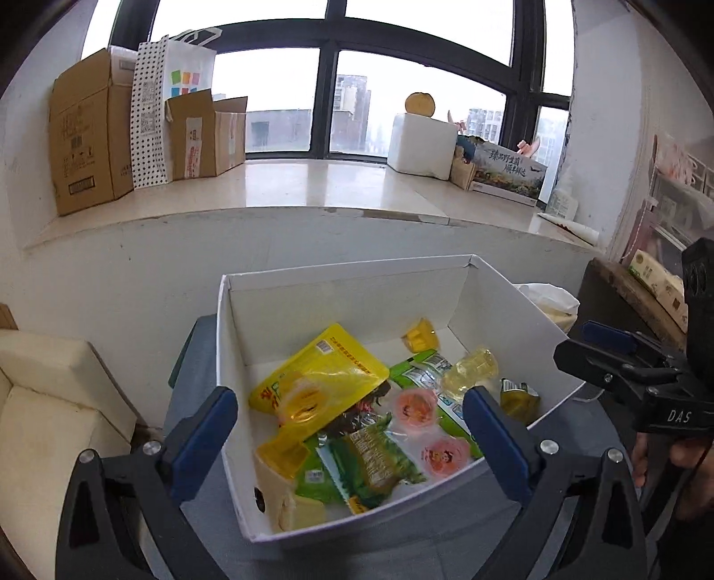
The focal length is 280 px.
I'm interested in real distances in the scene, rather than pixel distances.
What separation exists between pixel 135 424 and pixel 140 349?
436 millimetres

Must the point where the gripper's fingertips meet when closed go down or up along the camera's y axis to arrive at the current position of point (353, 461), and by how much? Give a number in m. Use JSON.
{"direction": "down", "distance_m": 0.090}

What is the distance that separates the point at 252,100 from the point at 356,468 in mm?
972

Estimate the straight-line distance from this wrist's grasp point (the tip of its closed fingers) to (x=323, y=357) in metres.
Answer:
0.136

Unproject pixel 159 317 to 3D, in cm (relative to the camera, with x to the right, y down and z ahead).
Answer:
(-35.4, 1.6, 41.3)

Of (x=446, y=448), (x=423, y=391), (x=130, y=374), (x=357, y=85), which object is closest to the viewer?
(x=446, y=448)

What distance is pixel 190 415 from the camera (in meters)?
0.232

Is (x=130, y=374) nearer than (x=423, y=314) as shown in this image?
No

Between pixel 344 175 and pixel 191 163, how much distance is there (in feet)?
1.203

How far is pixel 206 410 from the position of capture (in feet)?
0.284

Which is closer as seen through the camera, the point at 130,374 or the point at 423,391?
the point at 423,391

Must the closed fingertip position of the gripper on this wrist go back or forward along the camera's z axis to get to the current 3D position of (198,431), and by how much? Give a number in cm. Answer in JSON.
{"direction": "back", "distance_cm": 5.4}

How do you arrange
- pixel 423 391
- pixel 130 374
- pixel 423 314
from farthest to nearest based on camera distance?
1. pixel 130 374
2. pixel 423 314
3. pixel 423 391

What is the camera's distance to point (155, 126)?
396 mm

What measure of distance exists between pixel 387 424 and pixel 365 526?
0.098 m

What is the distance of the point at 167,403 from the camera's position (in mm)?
571

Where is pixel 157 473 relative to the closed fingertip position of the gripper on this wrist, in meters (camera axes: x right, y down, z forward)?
(-0.056, 0.012, -0.077)

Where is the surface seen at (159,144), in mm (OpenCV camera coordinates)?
(-443, -377, 427)

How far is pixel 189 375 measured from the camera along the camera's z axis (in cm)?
27.2

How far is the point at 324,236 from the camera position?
0.386m

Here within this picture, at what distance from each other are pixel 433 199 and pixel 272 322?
398mm

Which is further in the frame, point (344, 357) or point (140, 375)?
point (140, 375)

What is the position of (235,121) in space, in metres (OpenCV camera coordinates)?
(-0.301, -0.482, 0.538)

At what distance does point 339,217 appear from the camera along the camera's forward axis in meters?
0.373

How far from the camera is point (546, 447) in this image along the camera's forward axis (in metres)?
0.063

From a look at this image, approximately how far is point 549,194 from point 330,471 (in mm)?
981

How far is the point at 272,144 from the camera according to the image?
759mm
